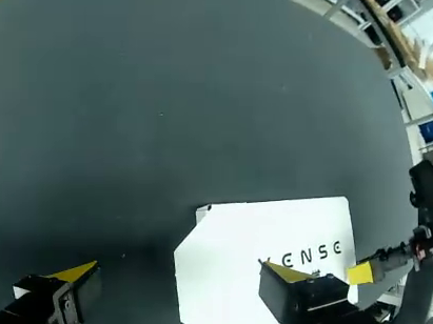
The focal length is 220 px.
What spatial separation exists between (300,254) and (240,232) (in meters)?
0.078

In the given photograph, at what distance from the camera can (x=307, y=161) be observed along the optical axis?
0.303 metres

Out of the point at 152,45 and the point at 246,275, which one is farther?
the point at 152,45

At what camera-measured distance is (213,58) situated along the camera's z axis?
29.4cm

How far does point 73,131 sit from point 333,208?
32.8cm

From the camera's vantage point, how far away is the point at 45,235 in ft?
0.568

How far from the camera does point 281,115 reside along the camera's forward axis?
306 millimetres

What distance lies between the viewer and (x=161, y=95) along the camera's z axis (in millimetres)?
254

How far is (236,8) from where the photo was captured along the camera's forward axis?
0.348 meters

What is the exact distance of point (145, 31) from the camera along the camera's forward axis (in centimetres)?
27.2

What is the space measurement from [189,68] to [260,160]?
0.152m

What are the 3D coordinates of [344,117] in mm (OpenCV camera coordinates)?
(245, -90, 365)

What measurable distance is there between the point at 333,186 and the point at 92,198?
331 millimetres

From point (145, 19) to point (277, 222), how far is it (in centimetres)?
33.4

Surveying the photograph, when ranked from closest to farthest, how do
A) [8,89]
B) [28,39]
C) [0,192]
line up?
[0,192]
[8,89]
[28,39]

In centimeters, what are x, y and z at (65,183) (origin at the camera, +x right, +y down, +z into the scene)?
(-15.9, 1.9, 19.4)

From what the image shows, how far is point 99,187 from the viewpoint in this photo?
0.676 feet

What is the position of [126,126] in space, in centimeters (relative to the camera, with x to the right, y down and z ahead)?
(-9.8, -4.1, 23.1)

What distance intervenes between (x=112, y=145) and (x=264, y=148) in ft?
0.605

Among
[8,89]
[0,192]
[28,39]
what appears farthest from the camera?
[28,39]

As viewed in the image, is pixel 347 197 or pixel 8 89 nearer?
pixel 8 89

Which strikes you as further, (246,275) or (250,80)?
(250,80)

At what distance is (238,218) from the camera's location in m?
0.207
